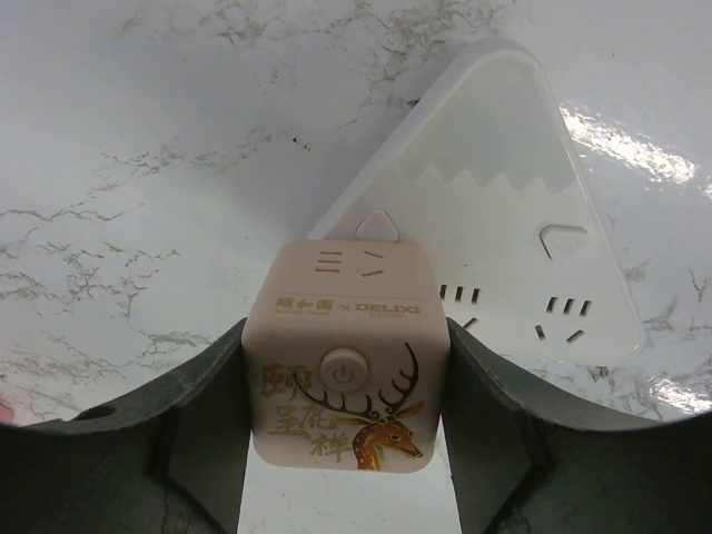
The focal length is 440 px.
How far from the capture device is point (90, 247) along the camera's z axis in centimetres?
22.3

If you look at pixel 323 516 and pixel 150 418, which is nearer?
pixel 150 418

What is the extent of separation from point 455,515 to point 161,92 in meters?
0.277

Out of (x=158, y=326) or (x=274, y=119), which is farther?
(x=158, y=326)

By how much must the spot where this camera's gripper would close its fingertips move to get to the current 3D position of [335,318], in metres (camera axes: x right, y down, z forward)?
(-0.003, -0.007, -0.032)

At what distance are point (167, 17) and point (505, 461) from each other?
20.2cm

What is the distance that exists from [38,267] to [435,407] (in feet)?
0.737

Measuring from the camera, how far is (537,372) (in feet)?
0.712

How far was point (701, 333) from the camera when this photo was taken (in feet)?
0.655

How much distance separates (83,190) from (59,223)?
0.97 inches

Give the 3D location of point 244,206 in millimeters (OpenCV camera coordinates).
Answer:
(-52, -29, 205)

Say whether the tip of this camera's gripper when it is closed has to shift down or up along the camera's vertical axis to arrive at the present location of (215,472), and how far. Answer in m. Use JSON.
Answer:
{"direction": "down", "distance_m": 0.025}

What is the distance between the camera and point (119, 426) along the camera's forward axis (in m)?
0.063

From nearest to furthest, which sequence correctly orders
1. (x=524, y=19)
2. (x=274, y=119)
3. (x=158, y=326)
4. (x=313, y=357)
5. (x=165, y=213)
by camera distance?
(x=313, y=357)
(x=524, y=19)
(x=274, y=119)
(x=165, y=213)
(x=158, y=326)

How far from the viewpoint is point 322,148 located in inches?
7.51

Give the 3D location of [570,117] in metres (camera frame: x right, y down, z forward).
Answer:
(0.087, -0.061, 0.175)

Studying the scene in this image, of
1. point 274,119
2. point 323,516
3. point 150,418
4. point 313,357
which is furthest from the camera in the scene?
point 323,516

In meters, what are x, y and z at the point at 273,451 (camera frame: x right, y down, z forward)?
(-0.024, 0.055, 0.130)

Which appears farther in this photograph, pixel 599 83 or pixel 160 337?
pixel 160 337

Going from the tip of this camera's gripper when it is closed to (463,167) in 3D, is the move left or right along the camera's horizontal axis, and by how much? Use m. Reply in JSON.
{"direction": "right", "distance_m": 0.040}

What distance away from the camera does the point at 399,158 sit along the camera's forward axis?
0.491ft

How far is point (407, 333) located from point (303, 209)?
105 mm

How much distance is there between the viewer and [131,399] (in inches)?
3.26

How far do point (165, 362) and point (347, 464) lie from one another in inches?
6.06

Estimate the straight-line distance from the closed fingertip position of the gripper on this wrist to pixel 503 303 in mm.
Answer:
65

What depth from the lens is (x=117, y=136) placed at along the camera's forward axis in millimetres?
200

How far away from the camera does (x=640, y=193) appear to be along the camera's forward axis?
0.595ft
